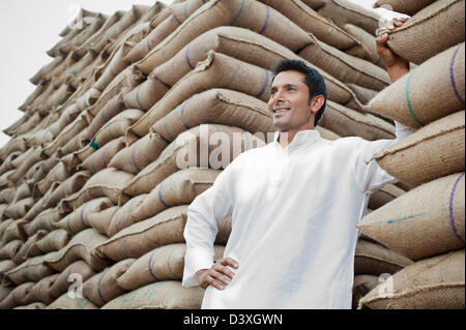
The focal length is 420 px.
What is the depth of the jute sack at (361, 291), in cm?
181.7
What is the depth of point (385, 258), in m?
1.985
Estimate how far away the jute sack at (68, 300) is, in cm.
258.0
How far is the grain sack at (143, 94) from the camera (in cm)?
292.2
